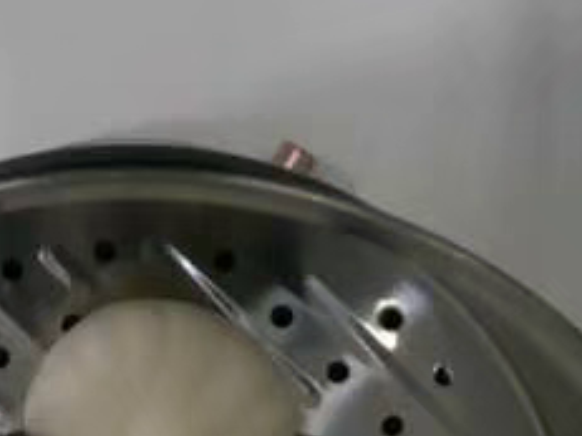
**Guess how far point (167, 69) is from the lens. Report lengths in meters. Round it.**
0.38 meters.

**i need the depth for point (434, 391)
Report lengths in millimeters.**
265 millimeters.

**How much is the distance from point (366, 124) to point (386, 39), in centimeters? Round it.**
4 centimeters.

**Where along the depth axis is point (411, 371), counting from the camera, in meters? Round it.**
0.26 meters.

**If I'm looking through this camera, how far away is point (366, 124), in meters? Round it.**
0.41 meters.

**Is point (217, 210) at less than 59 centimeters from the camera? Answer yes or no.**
Yes.

